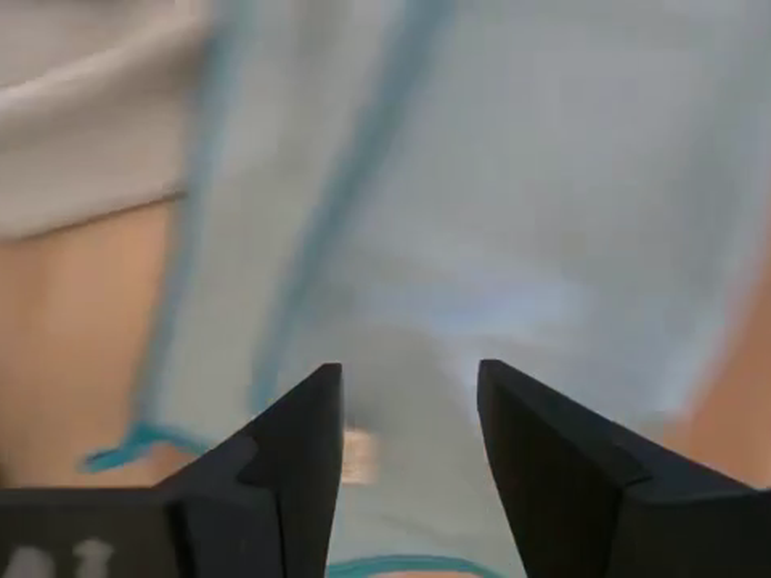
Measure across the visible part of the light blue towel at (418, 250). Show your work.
Actual size ~ 18.3 cm
Edge pixels: (190, 194), (723, 327)
Size in the image = sqrt((723 - 190)**2 + (327 - 194)**2) = 549 px
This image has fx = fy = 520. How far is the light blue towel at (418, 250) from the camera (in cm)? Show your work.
Depth = focal length * actual size / size in the image = 520 * 18.3 / 549 = 17.3 cm
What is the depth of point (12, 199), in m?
0.18
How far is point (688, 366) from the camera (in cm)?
16.5
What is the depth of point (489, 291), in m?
0.17
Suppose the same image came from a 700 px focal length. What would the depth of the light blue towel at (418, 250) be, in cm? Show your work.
Depth = focal length * actual size / size in the image = 700 * 18.3 / 549 = 23.3 cm
